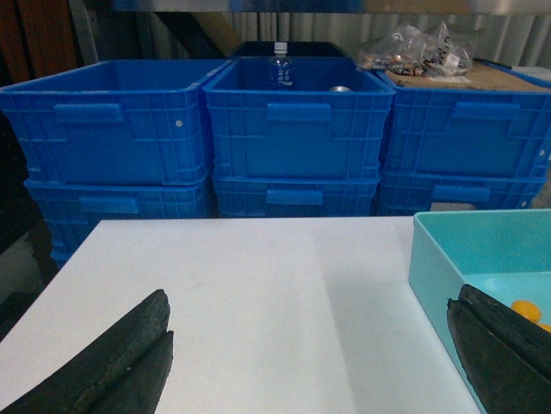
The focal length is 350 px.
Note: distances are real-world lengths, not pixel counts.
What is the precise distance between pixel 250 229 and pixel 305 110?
0.21 m

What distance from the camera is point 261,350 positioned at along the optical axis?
0.37m

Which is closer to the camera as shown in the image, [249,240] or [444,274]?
[444,274]

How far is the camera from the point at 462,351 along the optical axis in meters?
0.10

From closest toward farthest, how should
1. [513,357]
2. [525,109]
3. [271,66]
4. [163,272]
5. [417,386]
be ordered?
1. [513,357]
2. [417,386]
3. [163,272]
4. [525,109]
5. [271,66]

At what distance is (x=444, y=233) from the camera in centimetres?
44.1

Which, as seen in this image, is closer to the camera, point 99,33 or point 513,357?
point 513,357

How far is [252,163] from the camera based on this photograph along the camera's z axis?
615 millimetres

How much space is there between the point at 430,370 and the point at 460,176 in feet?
1.39

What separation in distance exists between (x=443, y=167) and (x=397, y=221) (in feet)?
0.49

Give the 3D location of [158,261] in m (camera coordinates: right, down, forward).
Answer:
(-0.180, 0.066, 0.506)

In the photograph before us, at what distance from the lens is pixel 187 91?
0.52m

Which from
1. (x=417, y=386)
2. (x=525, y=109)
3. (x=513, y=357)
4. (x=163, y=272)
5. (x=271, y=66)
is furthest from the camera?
(x=271, y=66)

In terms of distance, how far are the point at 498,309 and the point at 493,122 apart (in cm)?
62.5

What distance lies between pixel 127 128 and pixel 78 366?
0.53 metres

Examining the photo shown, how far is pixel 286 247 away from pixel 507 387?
0.46 m

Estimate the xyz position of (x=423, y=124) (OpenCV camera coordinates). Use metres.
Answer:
(0.246, -0.161, 0.611)

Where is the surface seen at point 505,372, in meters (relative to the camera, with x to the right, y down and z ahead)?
(0.051, 0.036, 0.080)

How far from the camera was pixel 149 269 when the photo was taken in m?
0.49

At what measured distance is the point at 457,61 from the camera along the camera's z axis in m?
0.76

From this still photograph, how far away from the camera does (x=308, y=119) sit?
1.821ft

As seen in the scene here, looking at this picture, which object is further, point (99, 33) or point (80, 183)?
point (99, 33)

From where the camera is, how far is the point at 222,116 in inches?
22.53
